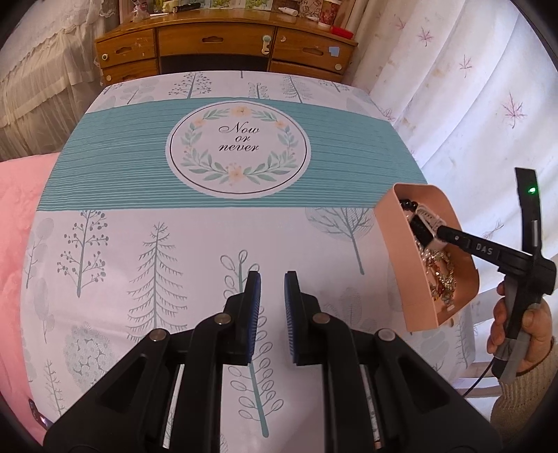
Pixel (389, 85) sits 52.2 cm from the camera.
Pixel (322, 278) and pixel (396, 165) sit about 25.8 cm from each other.
Looking at pixel (322, 278) and pixel (310, 328), the one further back is pixel (322, 278).
